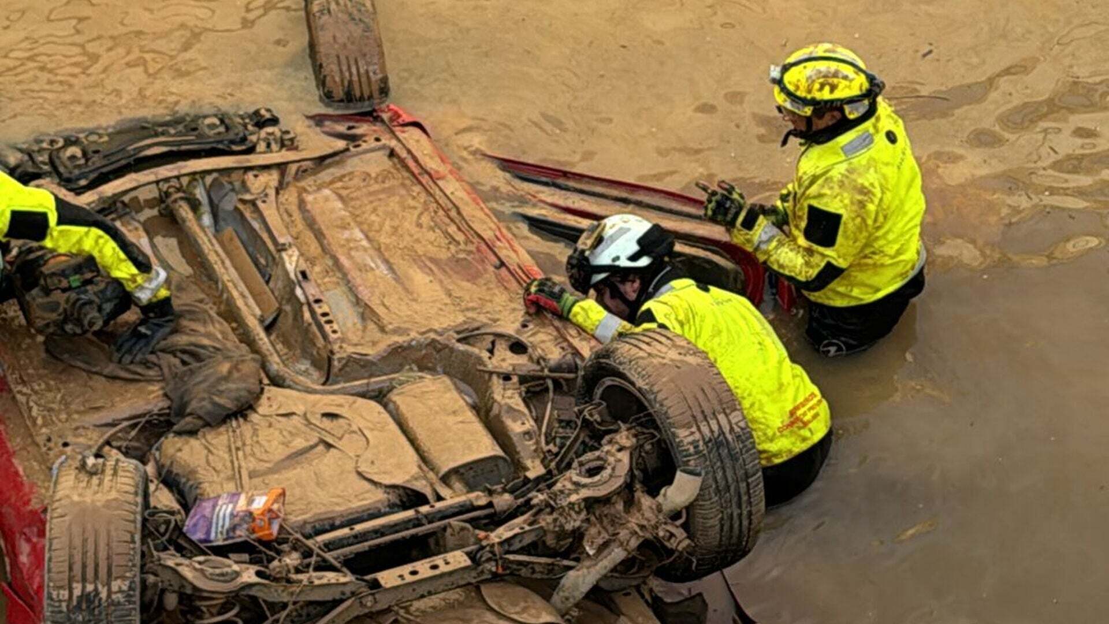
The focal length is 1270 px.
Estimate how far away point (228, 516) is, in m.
4.625
